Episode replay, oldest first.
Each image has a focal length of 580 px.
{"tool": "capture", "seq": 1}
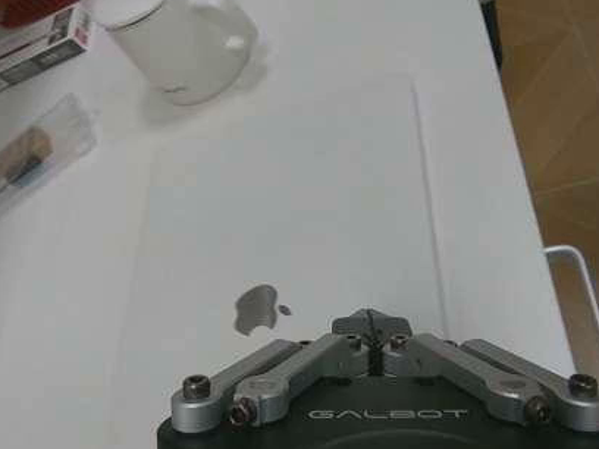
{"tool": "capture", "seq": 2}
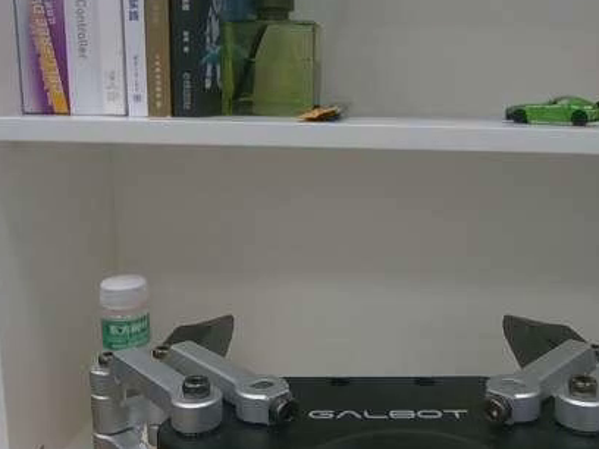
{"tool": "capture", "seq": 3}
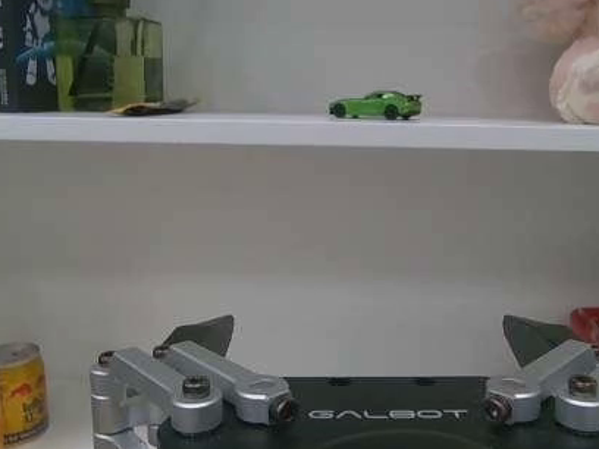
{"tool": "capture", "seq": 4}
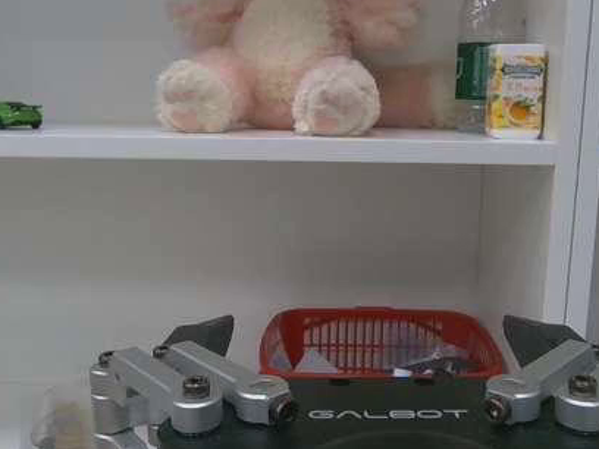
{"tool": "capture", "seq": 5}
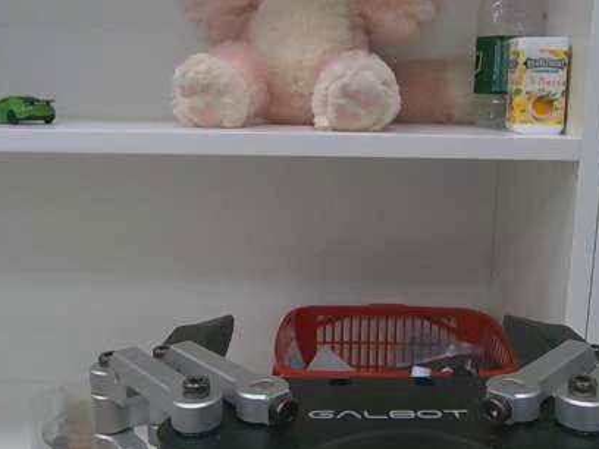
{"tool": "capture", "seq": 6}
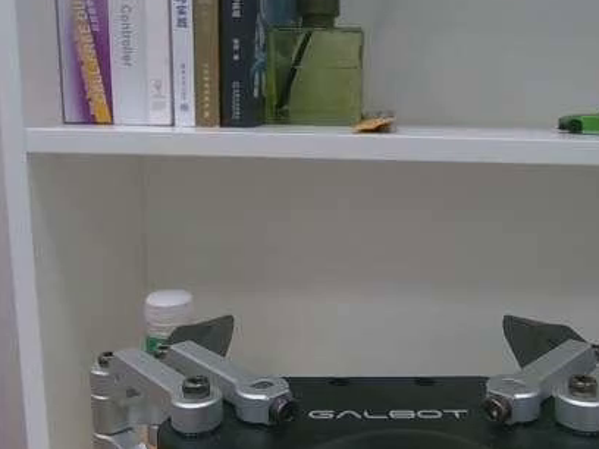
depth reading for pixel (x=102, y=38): 0.483 metres.
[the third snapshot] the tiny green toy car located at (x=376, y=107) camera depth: 0.489 metres.
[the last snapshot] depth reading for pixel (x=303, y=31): 0.520 metres.
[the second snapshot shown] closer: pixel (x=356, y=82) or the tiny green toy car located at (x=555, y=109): The tiny green toy car located at (x=555, y=109).
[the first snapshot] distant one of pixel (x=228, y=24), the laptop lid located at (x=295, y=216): Pixel (x=228, y=24).
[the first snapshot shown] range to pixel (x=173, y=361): 0.368 metres.
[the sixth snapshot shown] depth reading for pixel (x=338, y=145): 0.427 metres.
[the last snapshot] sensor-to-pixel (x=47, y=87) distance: 0.476 metres.
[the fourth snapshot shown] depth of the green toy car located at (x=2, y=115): 0.529 metres.
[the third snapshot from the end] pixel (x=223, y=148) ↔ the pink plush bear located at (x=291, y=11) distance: 0.172 metres.
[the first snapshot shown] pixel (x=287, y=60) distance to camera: 0.468 metres.
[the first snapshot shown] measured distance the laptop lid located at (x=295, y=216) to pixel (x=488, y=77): 0.158 metres.
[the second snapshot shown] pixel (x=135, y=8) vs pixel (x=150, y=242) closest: Pixel (x=135, y=8).
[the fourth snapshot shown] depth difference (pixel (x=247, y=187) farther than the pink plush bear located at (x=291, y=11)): 0.175 metres.
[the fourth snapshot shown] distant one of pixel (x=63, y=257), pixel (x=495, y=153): Pixel (x=63, y=257).
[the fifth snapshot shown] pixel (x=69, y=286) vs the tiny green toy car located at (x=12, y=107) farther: Pixel (x=69, y=286).
